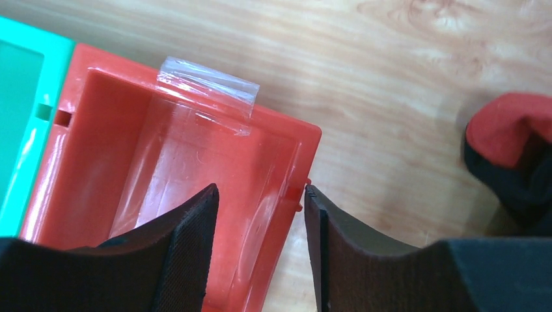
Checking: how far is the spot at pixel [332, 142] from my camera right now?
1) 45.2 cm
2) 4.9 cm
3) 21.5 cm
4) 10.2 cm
3)

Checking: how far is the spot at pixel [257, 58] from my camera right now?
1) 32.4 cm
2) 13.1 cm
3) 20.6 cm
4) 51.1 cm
3)

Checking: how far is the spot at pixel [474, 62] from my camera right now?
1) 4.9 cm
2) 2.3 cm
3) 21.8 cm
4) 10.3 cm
3)

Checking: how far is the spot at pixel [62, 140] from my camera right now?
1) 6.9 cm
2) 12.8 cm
2)

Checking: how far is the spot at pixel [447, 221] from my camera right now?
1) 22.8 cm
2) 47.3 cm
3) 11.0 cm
1)

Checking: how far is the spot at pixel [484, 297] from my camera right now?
3.0 cm.

